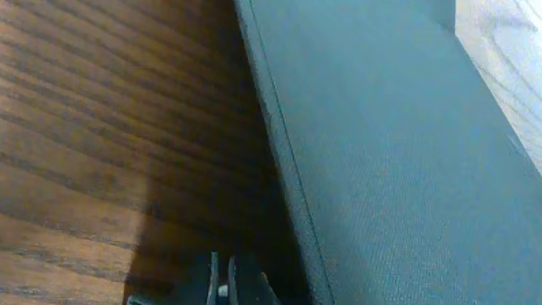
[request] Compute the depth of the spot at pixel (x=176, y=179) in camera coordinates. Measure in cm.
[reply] Close to 15.4 cm.
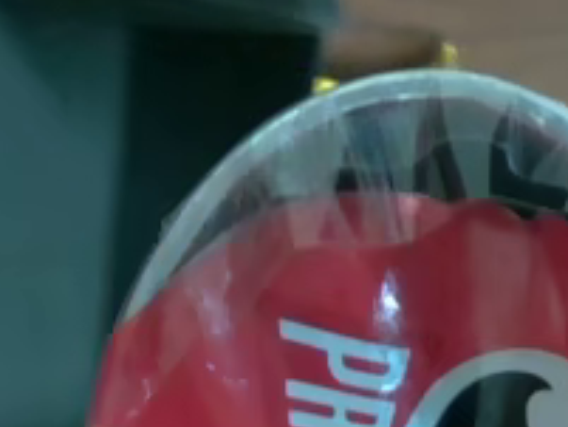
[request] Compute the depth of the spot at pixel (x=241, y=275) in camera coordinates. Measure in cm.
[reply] Close to 7.8 cm.
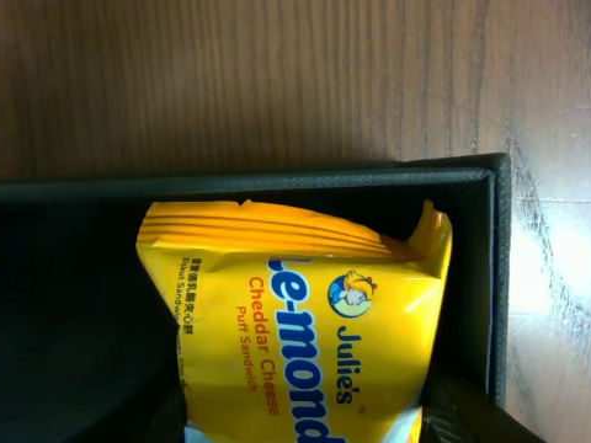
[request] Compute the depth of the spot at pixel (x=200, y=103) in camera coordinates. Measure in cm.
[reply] Close to 14.6 cm.
